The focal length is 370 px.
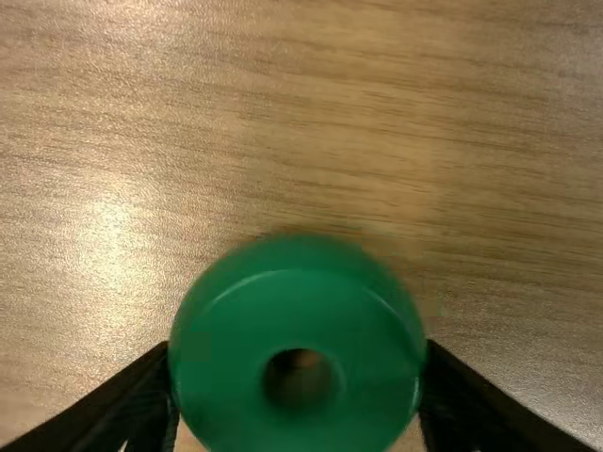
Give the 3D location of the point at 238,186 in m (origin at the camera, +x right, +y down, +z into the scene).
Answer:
(-0.013, -0.010, 0.086)

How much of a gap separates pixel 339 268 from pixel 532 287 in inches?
2.09

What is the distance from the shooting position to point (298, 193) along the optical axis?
0.283 ft

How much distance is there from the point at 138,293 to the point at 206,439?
0.125ft

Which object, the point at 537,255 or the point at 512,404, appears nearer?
the point at 512,404

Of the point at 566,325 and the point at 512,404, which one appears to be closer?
the point at 512,404

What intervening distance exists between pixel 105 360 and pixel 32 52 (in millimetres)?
76

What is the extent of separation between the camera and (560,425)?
3.88 inches

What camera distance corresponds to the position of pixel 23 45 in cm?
8.0

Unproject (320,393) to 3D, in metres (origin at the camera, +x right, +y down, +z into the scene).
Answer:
(0.006, 0.039, 0.085)

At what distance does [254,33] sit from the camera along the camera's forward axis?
7.9cm

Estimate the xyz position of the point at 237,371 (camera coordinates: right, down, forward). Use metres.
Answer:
(-0.012, 0.030, 0.077)

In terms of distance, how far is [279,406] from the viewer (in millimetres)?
83

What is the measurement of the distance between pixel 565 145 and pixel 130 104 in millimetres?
100

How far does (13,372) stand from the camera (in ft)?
0.319

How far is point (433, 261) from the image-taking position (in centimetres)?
8.9

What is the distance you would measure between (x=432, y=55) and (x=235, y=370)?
0.263 feet

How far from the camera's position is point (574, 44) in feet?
0.258

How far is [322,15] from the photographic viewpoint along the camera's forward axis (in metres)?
0.078

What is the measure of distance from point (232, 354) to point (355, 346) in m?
0.026
